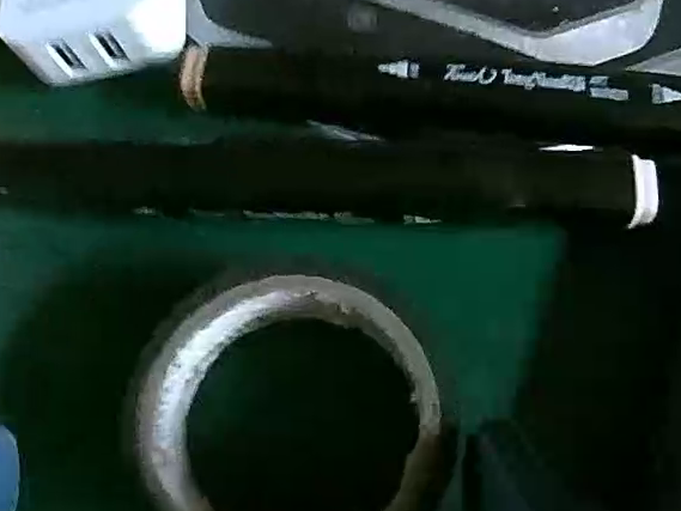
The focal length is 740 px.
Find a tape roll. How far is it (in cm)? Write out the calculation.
Location: (231, 308)
Edges: (136, 458), (438, 392)
Apparent span = sqrt((438 - 136)^2 + (458 - 392)^2) = 309 px
Real span ≈ 5.3 cm
Depth = focal length * real span / apparent span = 740 * 5.3 / 309 = 12.7 cm
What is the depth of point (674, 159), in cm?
13.3
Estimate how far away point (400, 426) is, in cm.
13.3
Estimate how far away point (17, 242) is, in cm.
16.5
